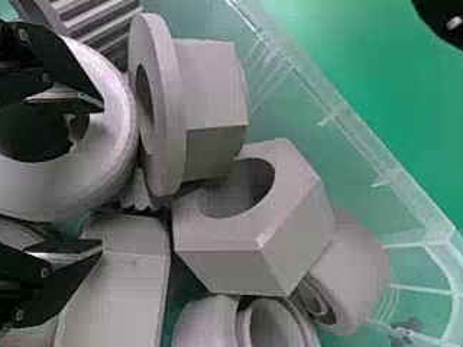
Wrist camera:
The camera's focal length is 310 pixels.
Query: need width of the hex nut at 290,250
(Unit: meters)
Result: 0.088 m
